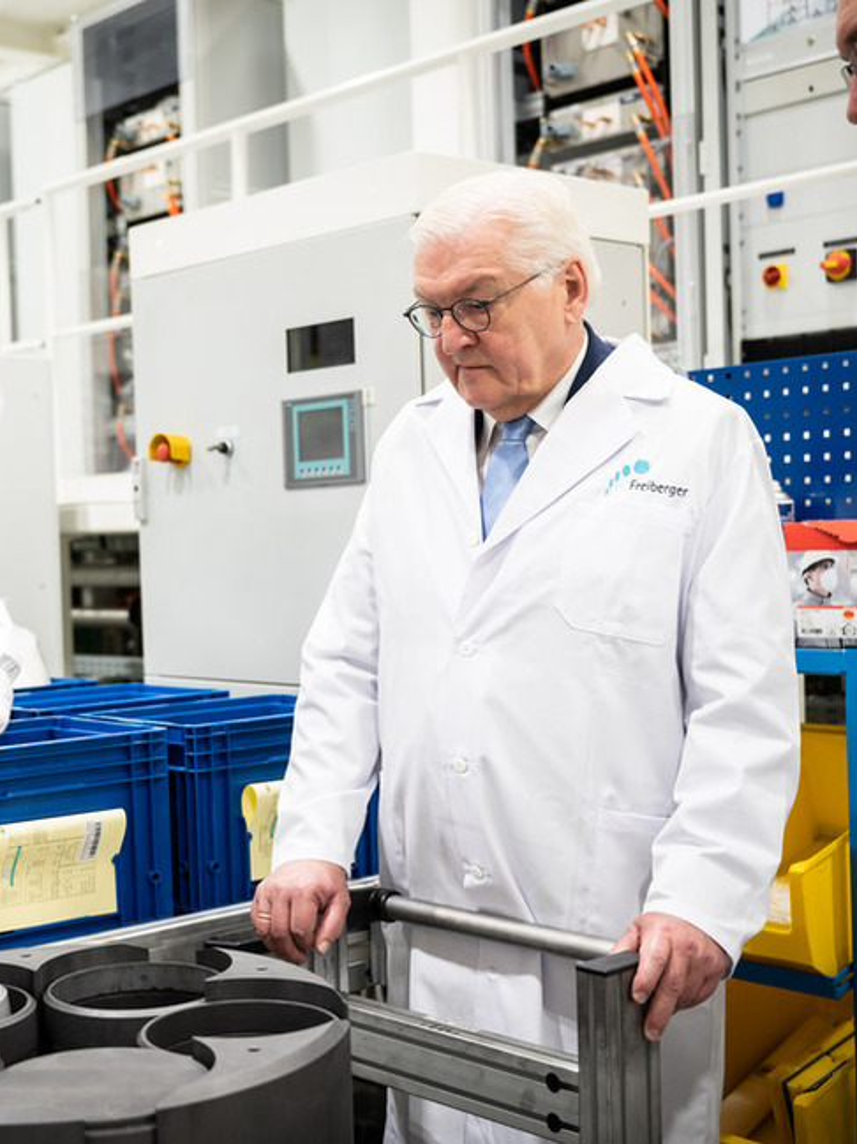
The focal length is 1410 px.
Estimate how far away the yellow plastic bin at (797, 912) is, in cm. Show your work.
Edge pixels: (832, 839), (832, 976)
True span ≈ 18.1 cm
Span in pixels = 976 - 839 = 137 px
Distance = focal length * true span / span in pixels = 1410 * 18.1 / 137 = 186.3 cm
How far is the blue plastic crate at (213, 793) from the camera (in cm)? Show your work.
Edge pixels: (104, 715), (376, 871)
True span ≈ 42.8 cm
Span in pixels = sqrt((376 - 104)^2 + (871 - 715)^2) = 314 px
Distance = focal length * true span / span in pixels = 1410 * 42.8 / 314 = 192.2 cm
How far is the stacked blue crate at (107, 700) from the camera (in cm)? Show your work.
Edge pixels: (12, 702), (228, 692)
True span ≈ 37.8 cm
Span in pixels = sqrt((228 - 12)^2 + (702 - 692)^2) = 216 px
Distance = focal length * true span / span in pixels = 1410 * 37.8 / 216 = 246.7 cm
